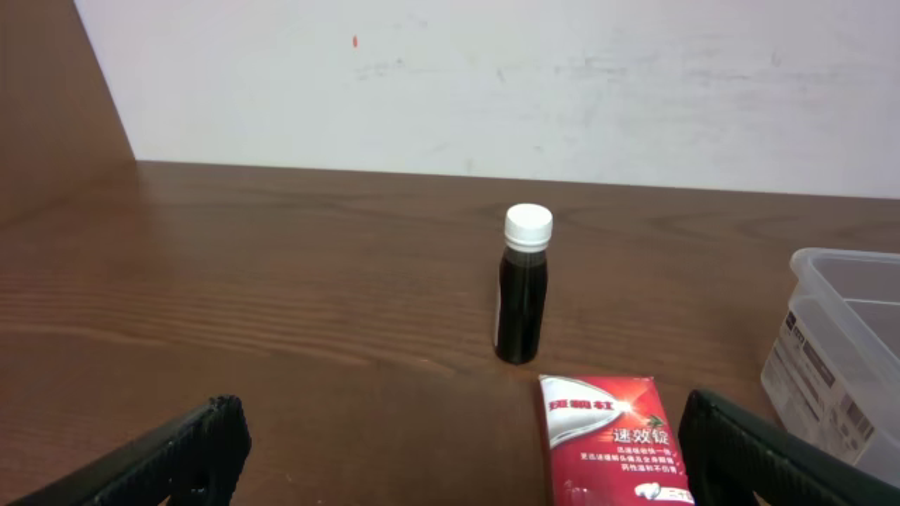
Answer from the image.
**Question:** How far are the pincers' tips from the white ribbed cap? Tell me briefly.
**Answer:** It's 8.1 inches.

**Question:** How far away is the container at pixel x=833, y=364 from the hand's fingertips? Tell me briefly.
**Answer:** Distance is 9.9 inches.

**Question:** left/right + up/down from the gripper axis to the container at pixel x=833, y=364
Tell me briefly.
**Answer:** You'd move 8.0 inches to the right and 3.4 inches down.

